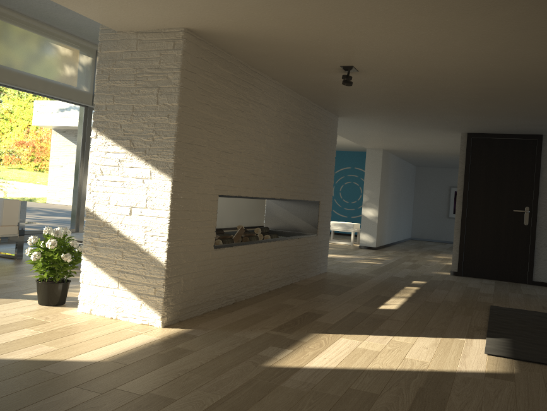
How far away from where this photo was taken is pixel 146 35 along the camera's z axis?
369cm

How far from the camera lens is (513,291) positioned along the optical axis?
660cm

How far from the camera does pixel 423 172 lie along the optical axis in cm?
1494

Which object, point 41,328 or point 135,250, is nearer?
point 41,328

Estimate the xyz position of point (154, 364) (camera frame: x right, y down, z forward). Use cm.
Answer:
(-61, 81, 288)

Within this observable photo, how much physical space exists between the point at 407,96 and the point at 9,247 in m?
5.17

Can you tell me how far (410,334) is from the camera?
403 centimetres

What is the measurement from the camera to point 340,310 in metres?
4.66

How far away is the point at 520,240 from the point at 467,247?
66cm

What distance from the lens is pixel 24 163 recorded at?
759 cm

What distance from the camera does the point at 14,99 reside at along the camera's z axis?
24.1 ft

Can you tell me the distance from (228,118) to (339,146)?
9.59 meters

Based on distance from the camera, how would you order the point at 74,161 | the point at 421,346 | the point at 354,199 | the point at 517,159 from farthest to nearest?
the point at 354,199 → the point at 74,161 → the point at 517,159 → the point at 421,346

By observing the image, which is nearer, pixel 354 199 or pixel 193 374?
pixel 193 374

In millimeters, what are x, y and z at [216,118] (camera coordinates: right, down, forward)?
(-420, -644, 4109)

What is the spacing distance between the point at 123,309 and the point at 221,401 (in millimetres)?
1515

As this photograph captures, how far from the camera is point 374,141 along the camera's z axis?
9.53m

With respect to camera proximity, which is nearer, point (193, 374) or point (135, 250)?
point (193, 374)

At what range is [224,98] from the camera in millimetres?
4165

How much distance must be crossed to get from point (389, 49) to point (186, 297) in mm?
2189

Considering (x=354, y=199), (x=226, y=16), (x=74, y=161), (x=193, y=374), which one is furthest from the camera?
(x=354, y=199)

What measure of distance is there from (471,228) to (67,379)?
6294mm

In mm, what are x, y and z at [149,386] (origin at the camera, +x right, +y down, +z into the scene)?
(-564, 824, 2560)
